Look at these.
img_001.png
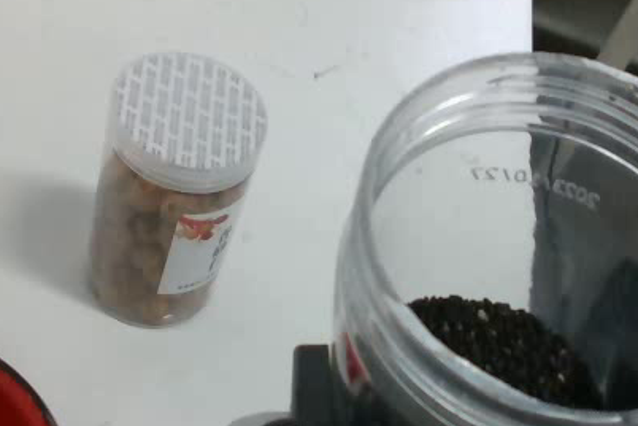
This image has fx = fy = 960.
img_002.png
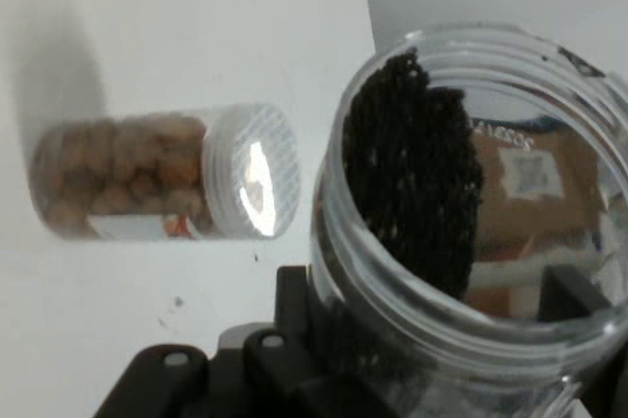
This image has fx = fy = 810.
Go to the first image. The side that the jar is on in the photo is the left.
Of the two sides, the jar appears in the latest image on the left.
